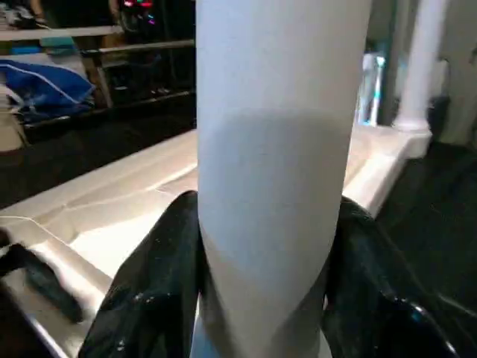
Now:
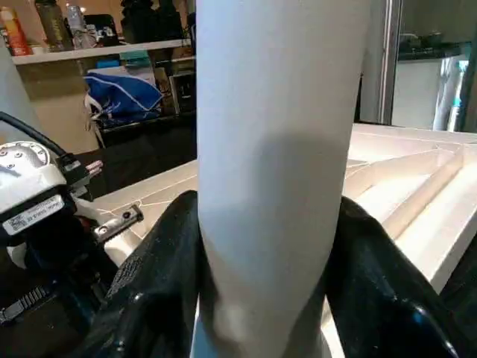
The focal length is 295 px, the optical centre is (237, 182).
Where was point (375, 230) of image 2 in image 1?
on the gripper
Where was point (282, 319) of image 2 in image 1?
moved
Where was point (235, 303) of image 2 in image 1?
moved
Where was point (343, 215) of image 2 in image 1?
on the gripper
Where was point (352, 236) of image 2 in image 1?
on the gripper
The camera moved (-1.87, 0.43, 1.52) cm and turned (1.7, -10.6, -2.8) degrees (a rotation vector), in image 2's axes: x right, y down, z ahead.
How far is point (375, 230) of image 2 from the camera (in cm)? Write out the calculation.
Match in image 1: it moves with the camera, so can't triangulate
Depth ≈ 7.7 cm
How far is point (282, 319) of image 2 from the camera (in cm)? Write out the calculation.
Match in image 1: it moved, so can't triangulate
Depth ≈ 8.0 cm
